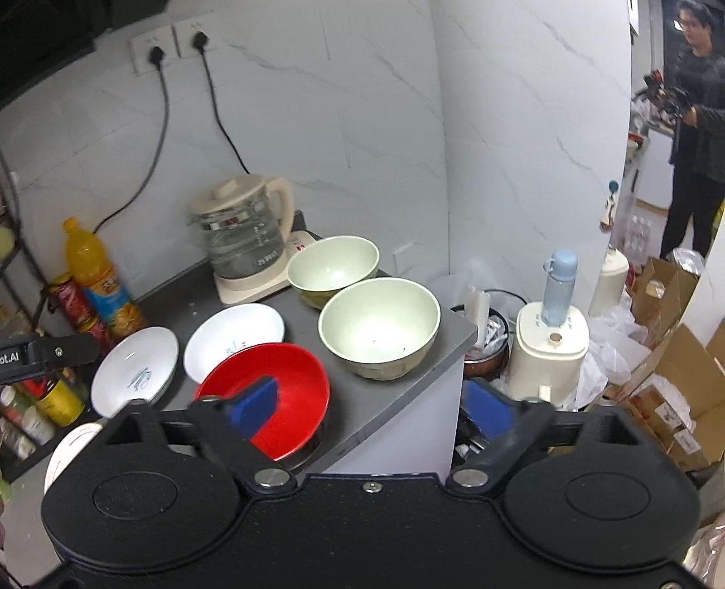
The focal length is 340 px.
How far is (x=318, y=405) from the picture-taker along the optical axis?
36.1 cm

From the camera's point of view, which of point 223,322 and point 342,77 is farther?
point 342,77

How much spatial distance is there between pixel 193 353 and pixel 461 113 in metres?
0.923

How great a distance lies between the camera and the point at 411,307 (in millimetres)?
443

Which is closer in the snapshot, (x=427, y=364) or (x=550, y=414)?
(x=550, y=414)

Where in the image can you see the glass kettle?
[240, 235]

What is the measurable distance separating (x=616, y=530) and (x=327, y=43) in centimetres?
85.1

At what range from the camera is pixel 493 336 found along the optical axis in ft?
2.905

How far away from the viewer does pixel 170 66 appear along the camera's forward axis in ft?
1.396

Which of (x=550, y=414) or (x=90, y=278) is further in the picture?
(x=90, y=278)

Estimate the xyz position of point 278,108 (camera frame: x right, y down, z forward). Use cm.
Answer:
(-19.7, -41.1, 61.1)

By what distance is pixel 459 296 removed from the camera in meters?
1.080

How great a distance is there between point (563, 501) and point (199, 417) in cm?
8.6

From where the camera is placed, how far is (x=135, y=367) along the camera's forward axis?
1.595 feet

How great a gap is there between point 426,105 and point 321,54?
0.372 m

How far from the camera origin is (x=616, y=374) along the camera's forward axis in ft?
2.389

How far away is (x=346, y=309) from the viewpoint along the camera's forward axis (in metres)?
0.454

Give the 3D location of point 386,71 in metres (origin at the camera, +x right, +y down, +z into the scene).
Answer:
(0.040, -0.596, 0.722)
